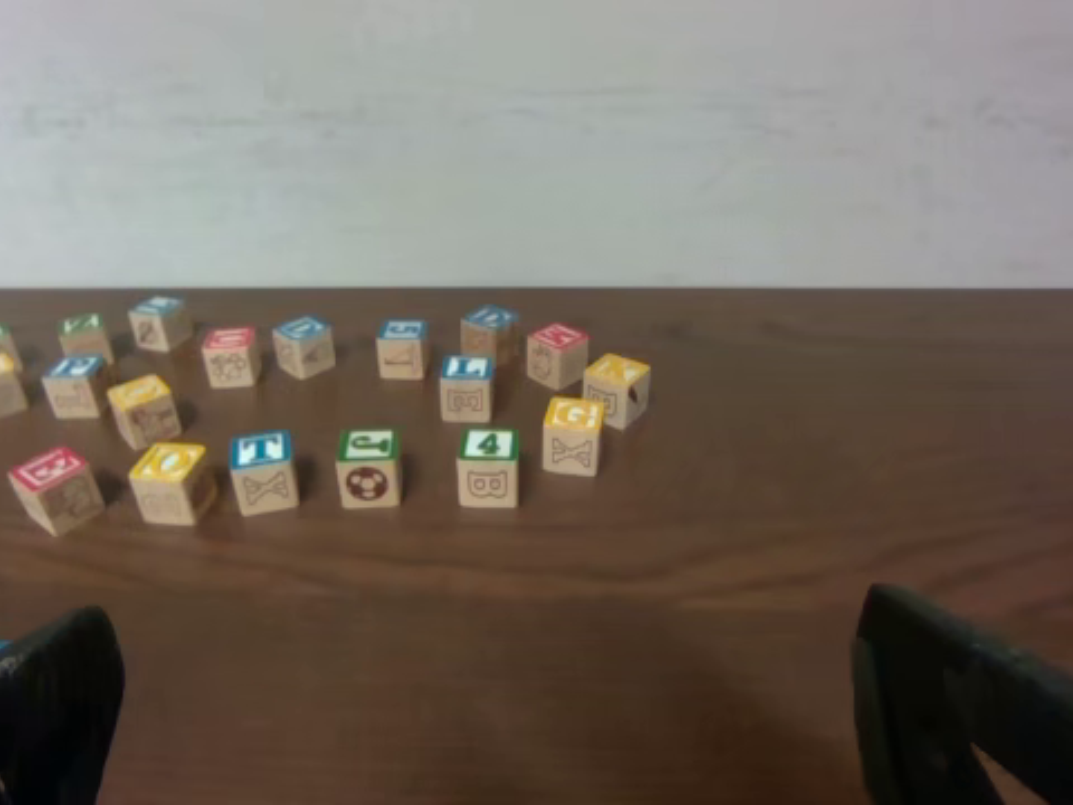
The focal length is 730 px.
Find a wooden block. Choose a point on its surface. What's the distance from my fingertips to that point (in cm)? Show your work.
Where the fingertips would meet: pixel (469, 665), depth ≈ 9.5 cm
Wooden block: pixel (372, 470), depth ≈ 36.8 cm
Ahead = object depth - fingertip depth = 36.8 - 9.5 = 27.3 cm
Right of the fingertips ≈ -5.0 cm
Down from the fingertips ≈ 0.1 cm
Straight-line distance = √(ahead² + right² + down²) = √(27.3² + (-5.0)² + 0.1²) = 27.8 cm
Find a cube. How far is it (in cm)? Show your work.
Position in the image: (490, 446)
Edge pixels: (488, 430), (488, 506)
Span in the image = 506 - 430 = 76 px
Real span ≈ 3.9 cm
Depth = focal length × real span / span in the image = 730 × 3.9 / 76 = 37.5 cm
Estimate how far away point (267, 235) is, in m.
0.616
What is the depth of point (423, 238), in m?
0.607
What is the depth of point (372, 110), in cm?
55.8
